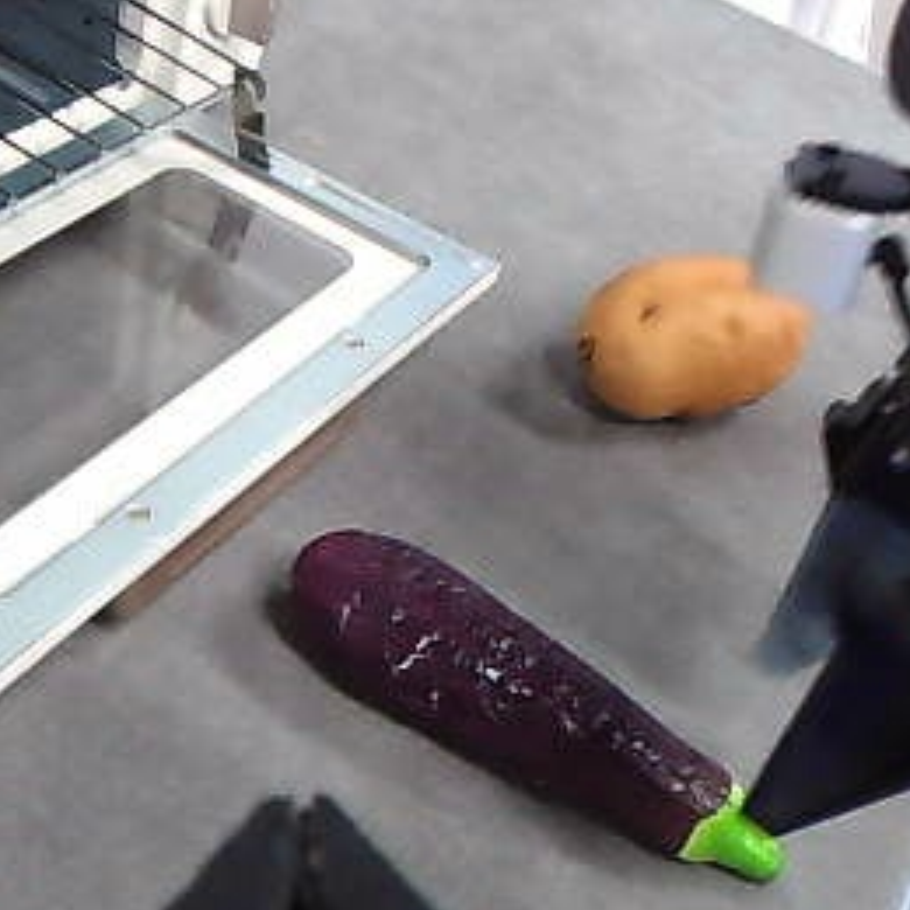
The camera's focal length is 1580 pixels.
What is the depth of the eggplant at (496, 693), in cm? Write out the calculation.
True size ≈ 16.9 cm
Edge pixels: (298, 561), (770, 876)
Apparent size = √((770 - 298)² + (876 - 561)²) = 567 px
Depth = focal length · true size / apparent size = 1580 · 16.9 / 567 = 47.1 cm
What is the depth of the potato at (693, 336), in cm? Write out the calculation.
True size ≈ 8.9 cm
Edge pixels: (582, 353), (811, 320)
Apparent size = √((811 - 582)² + (353 - 320)²) = 231 px
Depth = focal length · true size / apparent size = 1580 · 8.9 / 231 = 60.9 cm
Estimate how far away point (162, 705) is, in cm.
47.7
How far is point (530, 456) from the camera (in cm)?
59.8
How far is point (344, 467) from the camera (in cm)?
57.1
